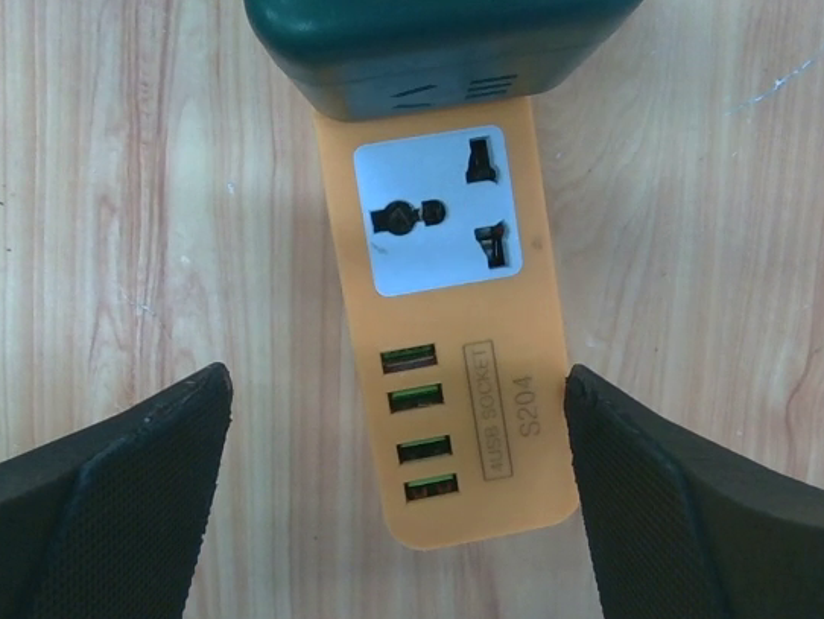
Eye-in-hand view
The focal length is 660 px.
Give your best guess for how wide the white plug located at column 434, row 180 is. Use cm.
3.3 cm
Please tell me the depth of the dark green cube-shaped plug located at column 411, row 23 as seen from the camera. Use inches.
3.3 in
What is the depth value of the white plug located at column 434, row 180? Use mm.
141 mm
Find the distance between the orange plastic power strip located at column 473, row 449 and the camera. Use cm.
15.1 cm
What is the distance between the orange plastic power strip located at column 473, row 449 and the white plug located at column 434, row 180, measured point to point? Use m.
0.062 m
